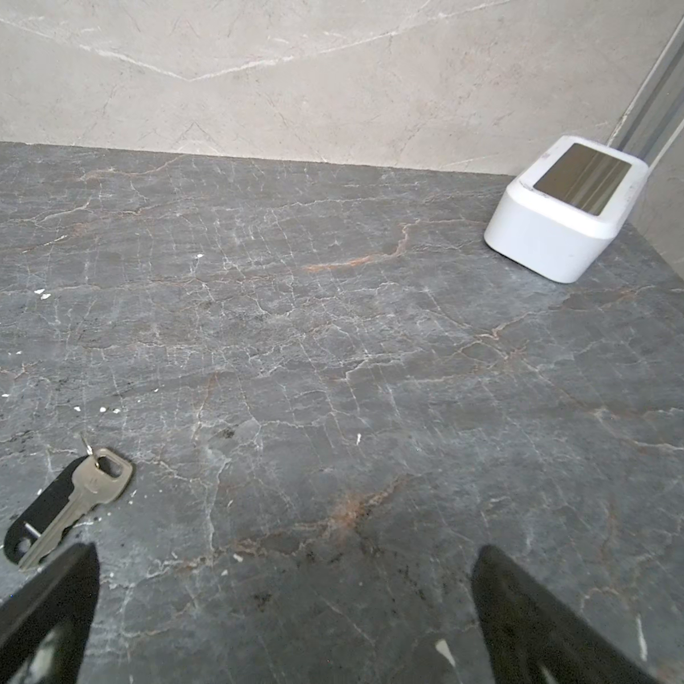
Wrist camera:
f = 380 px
Relative to the gripper, the dark stone slab is on the right.
The dark stone slab appears at a camera distance of 215 millimetres.
